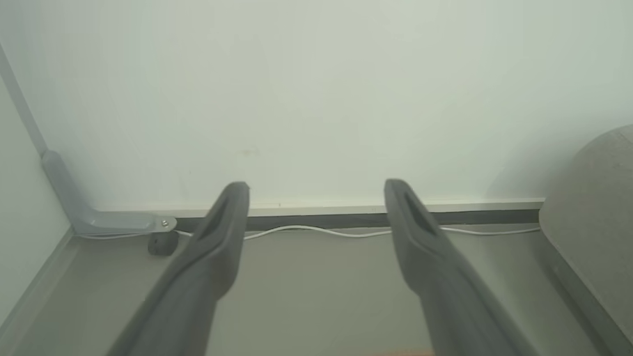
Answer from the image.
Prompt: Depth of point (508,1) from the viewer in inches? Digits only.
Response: 20.9

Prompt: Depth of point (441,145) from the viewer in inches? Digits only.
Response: 27.7

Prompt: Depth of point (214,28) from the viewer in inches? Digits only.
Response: 21.4

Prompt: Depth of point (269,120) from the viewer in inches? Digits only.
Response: 25.7

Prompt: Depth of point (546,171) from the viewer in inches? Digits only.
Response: 29.8

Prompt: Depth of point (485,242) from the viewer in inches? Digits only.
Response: 31.2

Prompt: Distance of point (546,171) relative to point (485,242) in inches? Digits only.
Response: 8.4

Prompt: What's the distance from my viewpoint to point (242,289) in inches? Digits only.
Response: 27.0

